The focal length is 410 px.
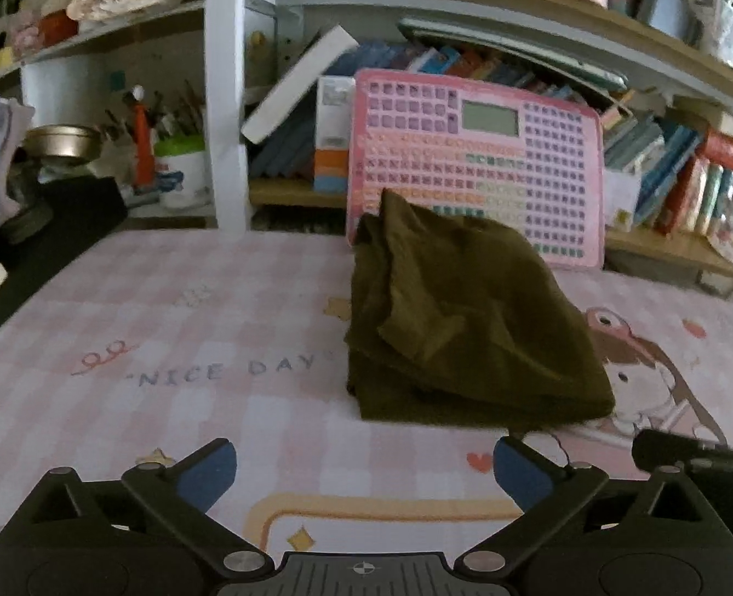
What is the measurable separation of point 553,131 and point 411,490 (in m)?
0.43

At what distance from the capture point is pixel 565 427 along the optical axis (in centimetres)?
24.0

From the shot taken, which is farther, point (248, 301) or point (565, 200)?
point (565, 200)

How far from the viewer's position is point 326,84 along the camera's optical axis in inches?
16.36

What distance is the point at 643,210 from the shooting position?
505 mm

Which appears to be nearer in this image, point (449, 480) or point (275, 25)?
point (449, 480)

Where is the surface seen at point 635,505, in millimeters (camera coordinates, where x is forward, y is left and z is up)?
(63, -56, -41)

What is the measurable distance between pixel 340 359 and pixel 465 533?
15.1 cm

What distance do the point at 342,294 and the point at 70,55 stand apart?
0.70 metres

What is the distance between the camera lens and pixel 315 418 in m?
0.24

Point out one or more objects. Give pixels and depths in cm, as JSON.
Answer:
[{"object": "table", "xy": [145, 316], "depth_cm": 32.2}, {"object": "pink checked cartoon mat", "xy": [233, 316], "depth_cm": 32.8}, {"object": "metal bowl", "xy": [63, 140], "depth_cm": 45.3}]

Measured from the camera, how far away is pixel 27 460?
0.18 metres

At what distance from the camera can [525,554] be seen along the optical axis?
0.06m

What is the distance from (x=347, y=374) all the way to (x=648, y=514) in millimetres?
228

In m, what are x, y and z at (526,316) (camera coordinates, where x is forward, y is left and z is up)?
(0.265, -0.109, -0.011)

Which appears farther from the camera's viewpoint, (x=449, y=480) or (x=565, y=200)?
(x=565, y=200)

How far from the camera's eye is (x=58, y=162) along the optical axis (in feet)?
1.55

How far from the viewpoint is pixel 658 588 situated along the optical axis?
3.9 cm
